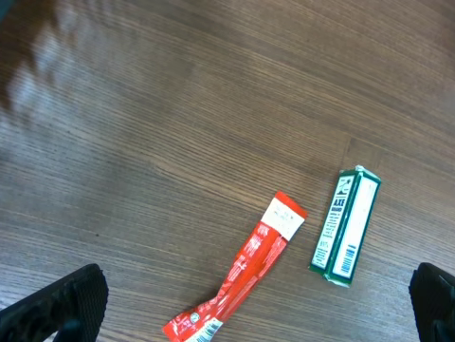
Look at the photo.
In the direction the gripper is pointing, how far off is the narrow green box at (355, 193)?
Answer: 6.2 inches
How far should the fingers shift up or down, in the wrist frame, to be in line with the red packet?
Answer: down 5.5 inches
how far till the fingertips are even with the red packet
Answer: 3.6 inches
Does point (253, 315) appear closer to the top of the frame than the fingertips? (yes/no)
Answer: no
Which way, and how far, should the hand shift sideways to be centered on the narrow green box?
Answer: right 3.2 inches
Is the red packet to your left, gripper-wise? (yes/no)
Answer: yes
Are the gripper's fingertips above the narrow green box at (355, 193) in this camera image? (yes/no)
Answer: no
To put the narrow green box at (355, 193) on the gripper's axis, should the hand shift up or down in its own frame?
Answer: down
